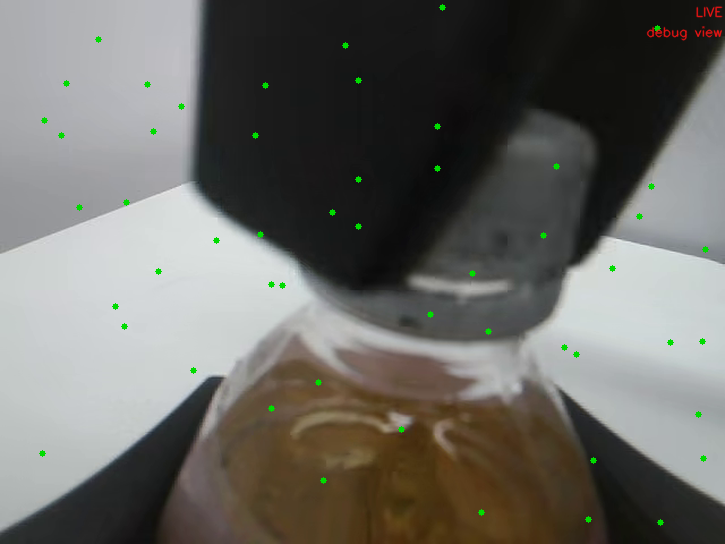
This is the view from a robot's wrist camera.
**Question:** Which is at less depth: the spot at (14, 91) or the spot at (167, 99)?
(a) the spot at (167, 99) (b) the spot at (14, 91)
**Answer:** (b) the spot at (14, 91)

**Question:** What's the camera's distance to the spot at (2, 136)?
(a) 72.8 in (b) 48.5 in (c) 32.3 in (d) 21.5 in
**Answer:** (d) 21.5 in

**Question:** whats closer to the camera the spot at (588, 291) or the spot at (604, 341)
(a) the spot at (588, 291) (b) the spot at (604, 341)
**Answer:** (b) the spot at (604, 341)

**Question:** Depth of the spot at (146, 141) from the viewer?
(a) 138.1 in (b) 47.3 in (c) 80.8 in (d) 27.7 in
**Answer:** (d) 27.7 in

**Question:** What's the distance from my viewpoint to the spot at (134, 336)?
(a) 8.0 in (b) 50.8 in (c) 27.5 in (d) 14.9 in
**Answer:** (d) 14.9 in

